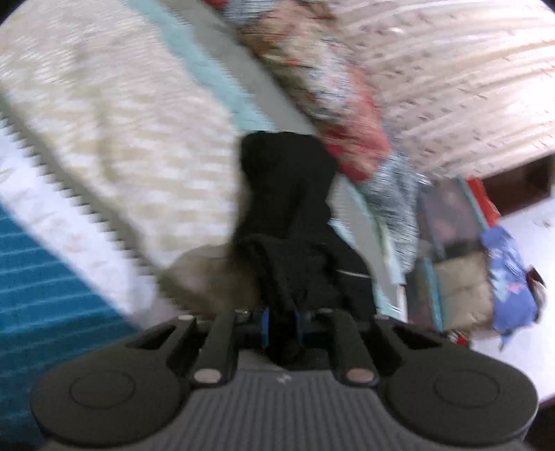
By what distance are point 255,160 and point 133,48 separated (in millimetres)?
225

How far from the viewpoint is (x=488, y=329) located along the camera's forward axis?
2.502 feet

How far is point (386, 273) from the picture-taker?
81.2cm

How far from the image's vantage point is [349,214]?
667 millimetres

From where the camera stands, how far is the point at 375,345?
84mm

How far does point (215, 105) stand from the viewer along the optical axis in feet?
1.06

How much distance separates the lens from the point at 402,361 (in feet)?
0.21

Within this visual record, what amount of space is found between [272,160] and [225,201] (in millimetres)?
89

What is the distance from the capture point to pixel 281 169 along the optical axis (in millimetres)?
323

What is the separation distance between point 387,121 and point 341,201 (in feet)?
3.01

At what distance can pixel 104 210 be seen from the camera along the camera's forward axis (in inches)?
6.13

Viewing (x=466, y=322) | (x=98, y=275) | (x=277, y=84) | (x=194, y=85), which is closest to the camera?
(x=98, y=275)

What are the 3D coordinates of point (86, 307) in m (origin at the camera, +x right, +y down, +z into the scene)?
(-0.128, 0.043, 0.128)

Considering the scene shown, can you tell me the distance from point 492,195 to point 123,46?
217.4cm

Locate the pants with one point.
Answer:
[287, 215]

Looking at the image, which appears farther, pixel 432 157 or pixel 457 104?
pixel 432 157

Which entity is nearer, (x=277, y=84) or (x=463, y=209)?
(x=277, y=84)

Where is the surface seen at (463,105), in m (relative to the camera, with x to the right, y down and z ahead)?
(0.985, -0.741, 1.031)
